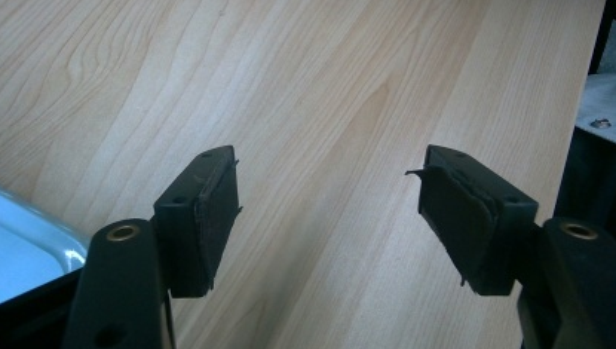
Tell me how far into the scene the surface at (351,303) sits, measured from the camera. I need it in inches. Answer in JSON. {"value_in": 6.2}
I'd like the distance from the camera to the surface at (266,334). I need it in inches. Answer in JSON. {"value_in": 5.8}
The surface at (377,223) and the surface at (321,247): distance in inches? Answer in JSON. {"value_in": 1.3}
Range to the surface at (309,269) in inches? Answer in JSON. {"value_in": 6.3}
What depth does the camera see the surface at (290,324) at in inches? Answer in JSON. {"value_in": 5.9}
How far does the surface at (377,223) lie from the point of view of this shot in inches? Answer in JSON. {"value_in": 6.7}
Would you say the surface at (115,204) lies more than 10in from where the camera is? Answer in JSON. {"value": false}
